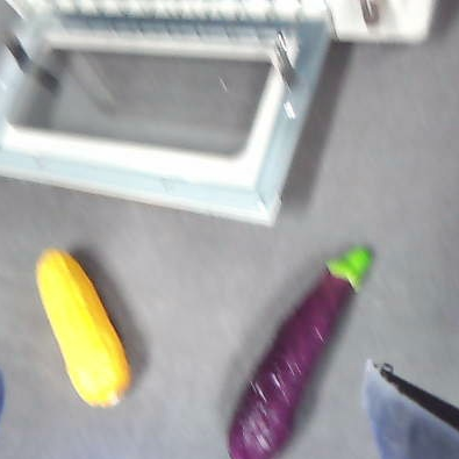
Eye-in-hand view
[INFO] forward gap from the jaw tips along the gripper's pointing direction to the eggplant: 19 cm
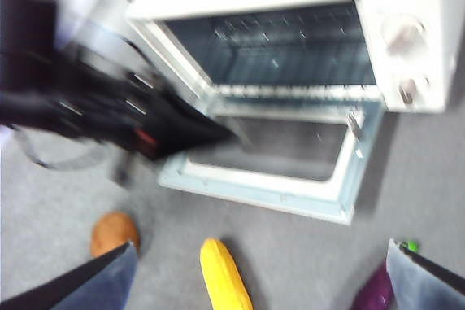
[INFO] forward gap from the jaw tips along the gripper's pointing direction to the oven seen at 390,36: 25 cm
